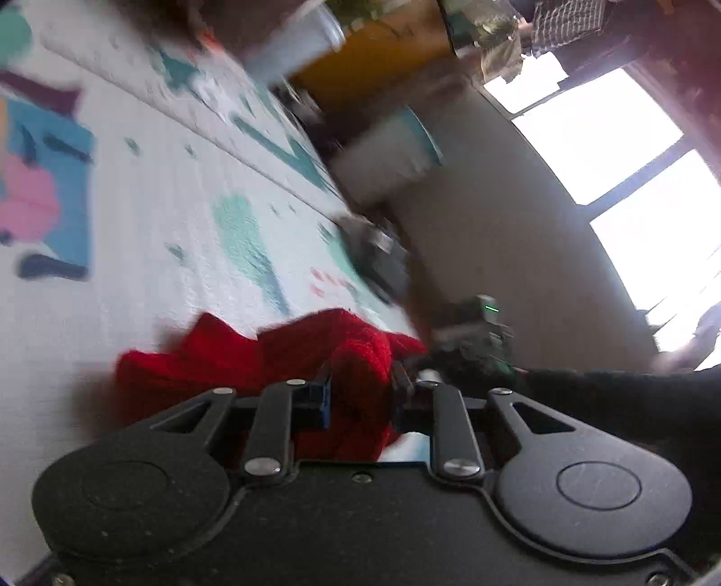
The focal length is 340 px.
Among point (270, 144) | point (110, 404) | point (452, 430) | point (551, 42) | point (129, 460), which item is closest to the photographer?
point (129, 460)

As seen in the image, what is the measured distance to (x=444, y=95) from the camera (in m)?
1.689

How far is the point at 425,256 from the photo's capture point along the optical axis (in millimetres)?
1699

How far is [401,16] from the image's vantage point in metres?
1.201

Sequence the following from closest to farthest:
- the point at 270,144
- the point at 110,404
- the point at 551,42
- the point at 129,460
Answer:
the point at 129,460
the point at 110,404
the point at 270,144
the point at 551,42

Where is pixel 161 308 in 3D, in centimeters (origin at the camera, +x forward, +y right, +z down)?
(23.3, -16.1, 1.3)

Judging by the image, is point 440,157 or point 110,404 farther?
point 440,157

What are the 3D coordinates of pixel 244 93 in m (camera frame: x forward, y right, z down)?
(0.733, -0.315, -0.525)

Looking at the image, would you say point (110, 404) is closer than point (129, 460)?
No

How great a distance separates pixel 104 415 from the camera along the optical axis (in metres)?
0.144

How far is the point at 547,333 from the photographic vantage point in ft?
4.801

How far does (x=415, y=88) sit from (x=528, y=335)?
1469 mm

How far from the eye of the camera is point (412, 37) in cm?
134.2

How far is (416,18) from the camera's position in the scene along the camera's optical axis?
1.236 m

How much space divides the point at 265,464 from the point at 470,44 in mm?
2118

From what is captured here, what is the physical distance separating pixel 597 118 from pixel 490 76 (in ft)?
2.436

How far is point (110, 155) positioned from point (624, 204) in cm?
212.2

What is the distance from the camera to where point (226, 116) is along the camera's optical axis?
54.6 cm

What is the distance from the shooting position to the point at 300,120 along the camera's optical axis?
125.7 cm

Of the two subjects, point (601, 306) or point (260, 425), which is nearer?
point (260, 425)

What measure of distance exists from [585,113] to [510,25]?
72.3 cm

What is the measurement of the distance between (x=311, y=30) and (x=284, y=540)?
126.5cm

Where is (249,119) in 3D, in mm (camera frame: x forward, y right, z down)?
(672, -263, -401)
